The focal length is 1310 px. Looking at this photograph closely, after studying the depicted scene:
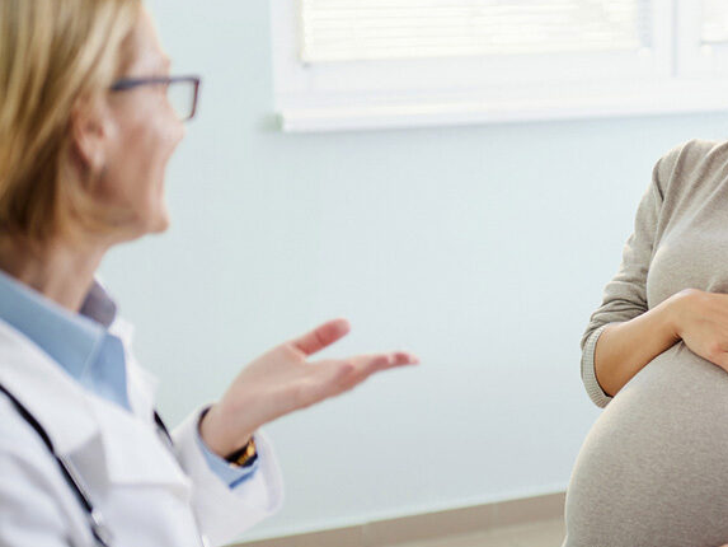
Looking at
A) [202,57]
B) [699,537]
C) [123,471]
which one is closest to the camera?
[123,471]

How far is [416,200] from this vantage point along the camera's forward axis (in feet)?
9.60

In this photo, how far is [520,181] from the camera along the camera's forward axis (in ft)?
9.81

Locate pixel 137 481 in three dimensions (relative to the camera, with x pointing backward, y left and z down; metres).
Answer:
(-0.93, 0.16, 0.14)

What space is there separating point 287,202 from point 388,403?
520mm

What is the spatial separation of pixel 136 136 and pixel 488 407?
2.21 m

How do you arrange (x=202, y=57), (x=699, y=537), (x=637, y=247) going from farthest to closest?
(x=202, y=57) > (x=637, y=247) > (x=699, y=537)

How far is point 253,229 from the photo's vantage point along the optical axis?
2.83 metres

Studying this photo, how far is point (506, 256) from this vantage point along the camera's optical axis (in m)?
3.01

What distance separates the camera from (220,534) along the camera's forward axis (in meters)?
1.21

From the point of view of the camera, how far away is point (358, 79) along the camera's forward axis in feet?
9.68

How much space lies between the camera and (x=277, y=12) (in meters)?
2.86

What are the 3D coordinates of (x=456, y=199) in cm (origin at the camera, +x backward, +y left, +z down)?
(-295, -21, -17)

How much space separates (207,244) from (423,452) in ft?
2.32

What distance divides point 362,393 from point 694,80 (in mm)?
1127

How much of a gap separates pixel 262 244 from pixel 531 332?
2.24ft

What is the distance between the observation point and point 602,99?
304cm

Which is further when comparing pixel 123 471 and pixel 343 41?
pixel 343 41

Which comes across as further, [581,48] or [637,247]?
[581,48]

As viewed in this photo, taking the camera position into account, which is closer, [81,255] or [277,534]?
[81,255]

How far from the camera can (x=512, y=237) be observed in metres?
3.01

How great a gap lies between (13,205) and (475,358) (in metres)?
2.20

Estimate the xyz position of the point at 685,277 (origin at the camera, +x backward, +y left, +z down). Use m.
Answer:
(-1.60, -0.40, 0.01)
